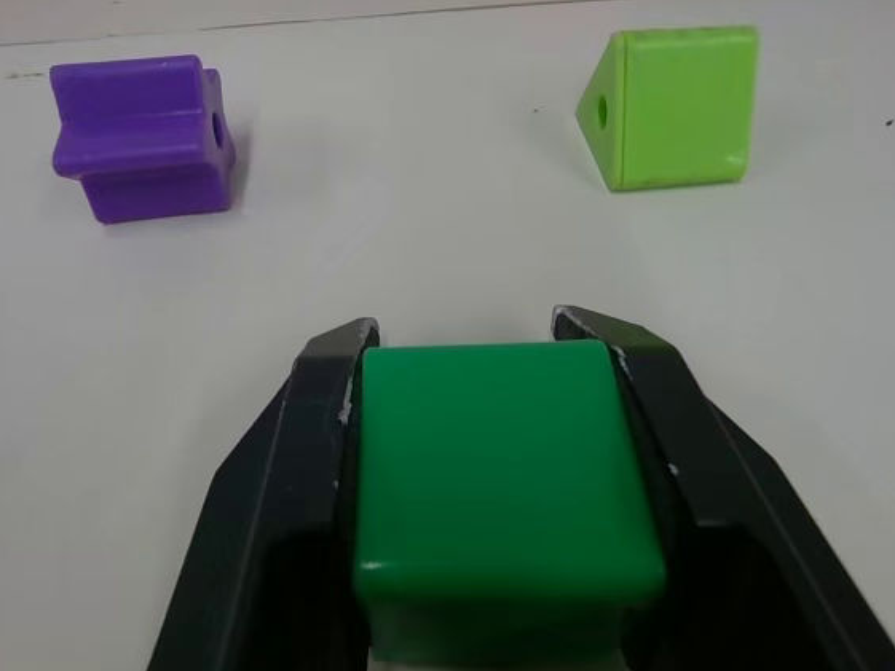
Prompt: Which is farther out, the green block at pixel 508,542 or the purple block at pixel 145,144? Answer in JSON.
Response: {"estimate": "purple block"}

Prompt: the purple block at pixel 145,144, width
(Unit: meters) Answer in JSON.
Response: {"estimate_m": 0.037}

